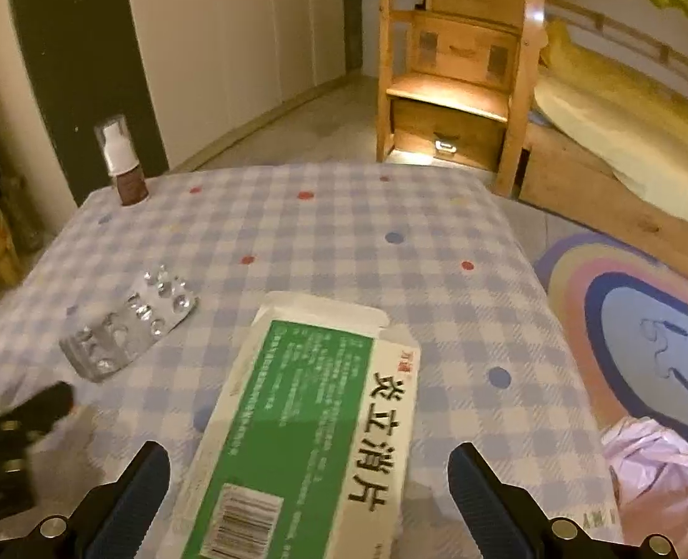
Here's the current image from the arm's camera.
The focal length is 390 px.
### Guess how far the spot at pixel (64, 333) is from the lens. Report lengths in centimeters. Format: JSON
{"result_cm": 23}

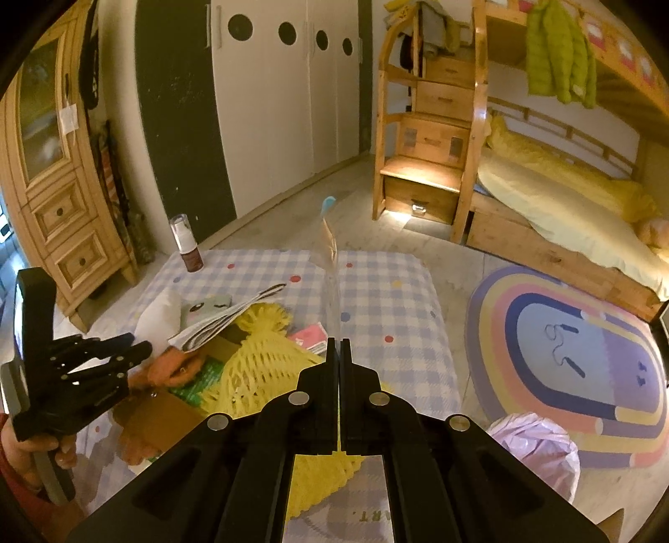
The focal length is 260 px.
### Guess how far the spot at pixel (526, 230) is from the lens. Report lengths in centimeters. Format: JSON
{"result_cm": 94}

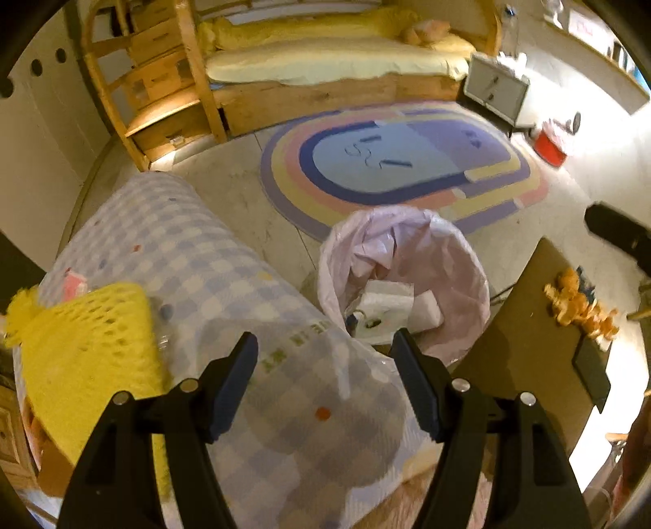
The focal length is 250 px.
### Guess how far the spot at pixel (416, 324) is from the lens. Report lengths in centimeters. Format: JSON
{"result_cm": 45}

